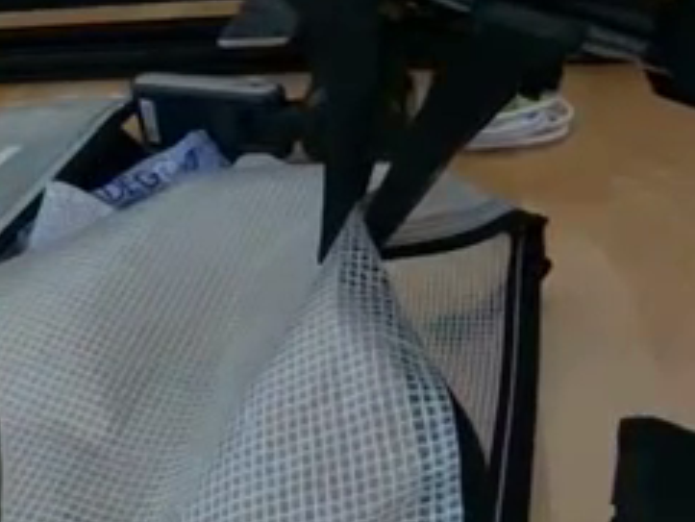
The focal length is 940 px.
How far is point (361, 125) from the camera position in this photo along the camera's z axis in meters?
0.261

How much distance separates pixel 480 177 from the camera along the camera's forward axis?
1.674 feet

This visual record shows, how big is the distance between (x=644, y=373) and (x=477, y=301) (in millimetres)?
67

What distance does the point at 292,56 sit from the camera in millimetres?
644

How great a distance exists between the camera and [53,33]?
28.71 inches

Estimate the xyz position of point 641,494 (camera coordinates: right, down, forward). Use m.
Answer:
(0.029, 0.024, 0.100)

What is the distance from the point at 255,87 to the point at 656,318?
0.239 m

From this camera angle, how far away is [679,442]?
0.096m

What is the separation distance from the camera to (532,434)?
33.5 cm

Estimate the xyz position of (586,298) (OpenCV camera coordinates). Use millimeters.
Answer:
(98, 16, 410)

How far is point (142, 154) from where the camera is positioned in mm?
550

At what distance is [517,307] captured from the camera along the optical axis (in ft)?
1.275

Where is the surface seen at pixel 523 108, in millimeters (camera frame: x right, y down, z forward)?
(95, -84, 542)

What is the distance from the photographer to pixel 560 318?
0.398m
